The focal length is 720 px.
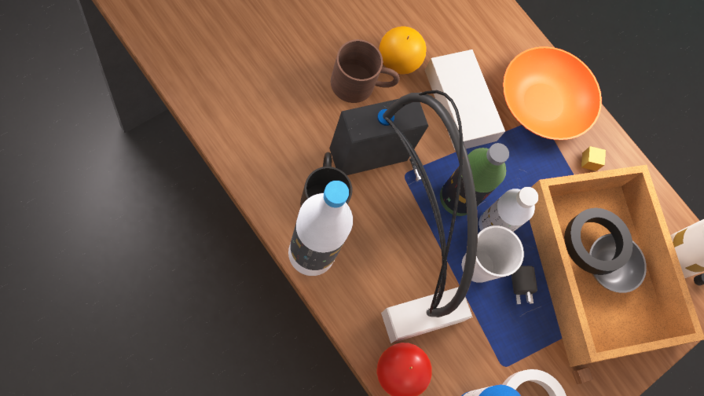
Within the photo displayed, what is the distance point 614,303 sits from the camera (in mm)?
1224

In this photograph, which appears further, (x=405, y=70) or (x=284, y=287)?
(x=284, y=287)

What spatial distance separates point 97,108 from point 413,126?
112.2 centimetres

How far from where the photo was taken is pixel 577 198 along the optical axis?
1.277 meters

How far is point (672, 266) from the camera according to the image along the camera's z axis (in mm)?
1188

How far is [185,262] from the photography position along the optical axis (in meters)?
1.822

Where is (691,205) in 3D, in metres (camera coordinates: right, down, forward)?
(0.985, 0.022, 2.101)

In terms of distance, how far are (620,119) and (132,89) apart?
1.391 m

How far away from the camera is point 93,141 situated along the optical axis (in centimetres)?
188.5

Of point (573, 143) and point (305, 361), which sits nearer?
point (573, 143)

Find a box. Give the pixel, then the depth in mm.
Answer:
(467, 97), 1261 mm

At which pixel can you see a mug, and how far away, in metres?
(360, 67), 1.294 metres

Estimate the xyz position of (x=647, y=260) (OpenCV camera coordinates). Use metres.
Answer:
(0.510, 0.108, 1.251)

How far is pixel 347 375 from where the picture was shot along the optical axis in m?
1.793

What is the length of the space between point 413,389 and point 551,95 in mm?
610

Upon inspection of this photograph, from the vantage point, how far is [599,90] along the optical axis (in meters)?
1.308

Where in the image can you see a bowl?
(551,93)

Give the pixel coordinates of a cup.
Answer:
(496, 254)

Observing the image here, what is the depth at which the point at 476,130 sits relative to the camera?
124.2cm

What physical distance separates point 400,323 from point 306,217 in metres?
0.254

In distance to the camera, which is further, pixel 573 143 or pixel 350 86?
pixel 573 143
